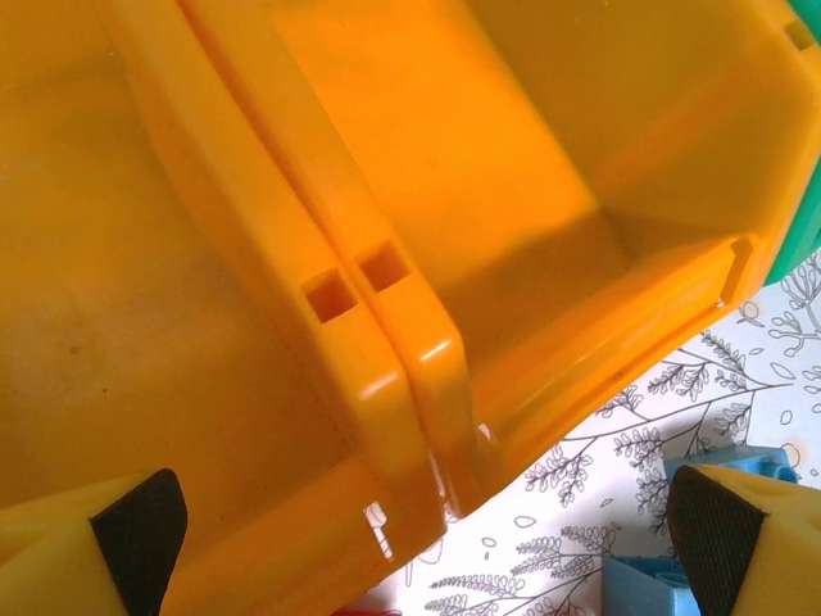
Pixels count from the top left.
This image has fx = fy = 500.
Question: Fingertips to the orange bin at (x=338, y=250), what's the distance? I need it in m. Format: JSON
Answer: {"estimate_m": 0.048}

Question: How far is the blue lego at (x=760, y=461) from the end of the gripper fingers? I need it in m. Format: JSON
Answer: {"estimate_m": 0.127}

